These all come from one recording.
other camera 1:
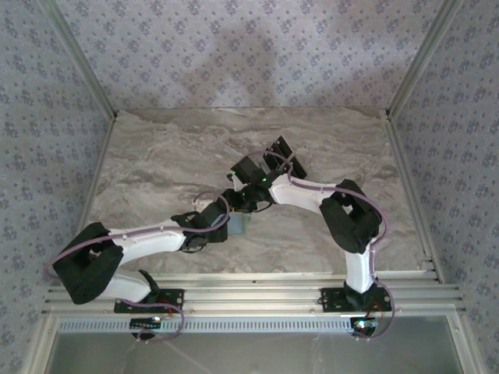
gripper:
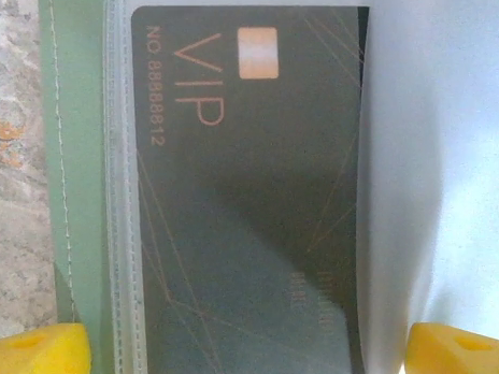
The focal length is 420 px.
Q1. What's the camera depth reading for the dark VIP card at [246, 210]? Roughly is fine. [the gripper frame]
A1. approximately 9 cm

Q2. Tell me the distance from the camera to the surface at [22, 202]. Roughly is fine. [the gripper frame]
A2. approximately 10 cm

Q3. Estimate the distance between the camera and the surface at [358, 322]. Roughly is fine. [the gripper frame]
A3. approximately 9 cm

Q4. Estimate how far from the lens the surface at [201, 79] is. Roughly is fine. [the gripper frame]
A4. approximately 9 cm

